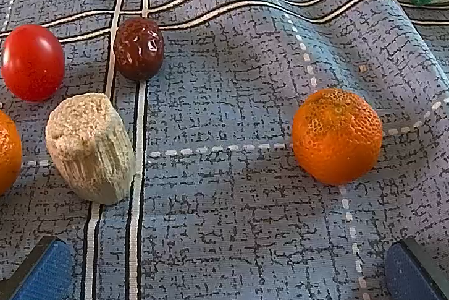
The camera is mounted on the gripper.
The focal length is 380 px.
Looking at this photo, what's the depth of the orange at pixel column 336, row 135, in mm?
111
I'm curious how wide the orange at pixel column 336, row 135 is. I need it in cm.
2.9
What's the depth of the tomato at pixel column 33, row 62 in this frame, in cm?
13.3
